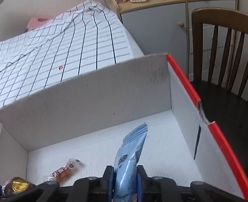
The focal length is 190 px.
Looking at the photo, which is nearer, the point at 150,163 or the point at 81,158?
the point at 150,163

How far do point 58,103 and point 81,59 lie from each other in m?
0.278

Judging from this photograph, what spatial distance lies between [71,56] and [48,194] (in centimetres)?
51.2

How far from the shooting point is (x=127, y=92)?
0.268 meters

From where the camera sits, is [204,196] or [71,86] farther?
[71,86]

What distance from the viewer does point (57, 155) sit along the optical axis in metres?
0.290

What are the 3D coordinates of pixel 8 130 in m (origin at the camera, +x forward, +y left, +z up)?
(0.263, 0.191, -0.042)

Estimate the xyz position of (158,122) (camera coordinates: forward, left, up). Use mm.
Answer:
(293, -55, -34)

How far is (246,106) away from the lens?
643 mm

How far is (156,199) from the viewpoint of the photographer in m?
0.086

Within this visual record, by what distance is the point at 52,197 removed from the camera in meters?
0.072

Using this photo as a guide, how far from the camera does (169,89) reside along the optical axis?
276mm

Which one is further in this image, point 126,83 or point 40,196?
point 126,83

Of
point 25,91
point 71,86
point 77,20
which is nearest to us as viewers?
point 71,86

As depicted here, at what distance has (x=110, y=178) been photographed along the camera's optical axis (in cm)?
10.5

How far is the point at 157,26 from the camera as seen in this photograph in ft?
2.447

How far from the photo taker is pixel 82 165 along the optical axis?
26.7cm

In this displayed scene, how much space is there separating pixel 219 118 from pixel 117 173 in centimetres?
62.8

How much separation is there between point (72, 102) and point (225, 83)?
75.3 cm

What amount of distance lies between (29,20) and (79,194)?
109.7cm

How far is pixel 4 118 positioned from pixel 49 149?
0.322 ft

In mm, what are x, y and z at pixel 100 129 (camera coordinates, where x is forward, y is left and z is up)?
(305, 39, -48)

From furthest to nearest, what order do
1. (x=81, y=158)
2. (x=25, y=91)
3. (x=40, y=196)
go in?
(x=25, y=91), (x=81, y=158), (x=40, y=196)
